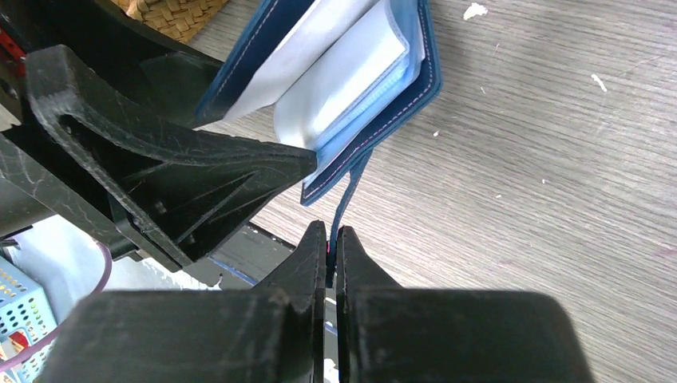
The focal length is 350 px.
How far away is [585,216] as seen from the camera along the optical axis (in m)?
0.177

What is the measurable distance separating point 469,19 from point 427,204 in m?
0.104

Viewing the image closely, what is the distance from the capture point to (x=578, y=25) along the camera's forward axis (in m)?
0.149

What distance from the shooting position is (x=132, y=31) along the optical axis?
146 millimetres

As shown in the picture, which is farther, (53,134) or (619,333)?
(619,333)

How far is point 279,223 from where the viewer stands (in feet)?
0.931

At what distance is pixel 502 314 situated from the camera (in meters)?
0.032

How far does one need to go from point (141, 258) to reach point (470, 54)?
0.184m

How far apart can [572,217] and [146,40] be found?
225mm

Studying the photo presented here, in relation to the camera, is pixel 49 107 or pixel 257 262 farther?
pixel 257 262

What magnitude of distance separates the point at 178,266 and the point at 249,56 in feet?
0.316

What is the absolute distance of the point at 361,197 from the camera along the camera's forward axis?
0.237 meters

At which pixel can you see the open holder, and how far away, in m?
(375, 80), 0.140 m

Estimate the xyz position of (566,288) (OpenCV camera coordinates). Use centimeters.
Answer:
(12.9, 5.5, 19.6)

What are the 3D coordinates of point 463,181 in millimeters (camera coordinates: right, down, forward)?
(71, -7, 200)

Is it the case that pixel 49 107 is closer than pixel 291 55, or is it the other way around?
pixel 49 107

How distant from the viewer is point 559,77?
0.160 m

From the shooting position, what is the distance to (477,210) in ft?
0.664
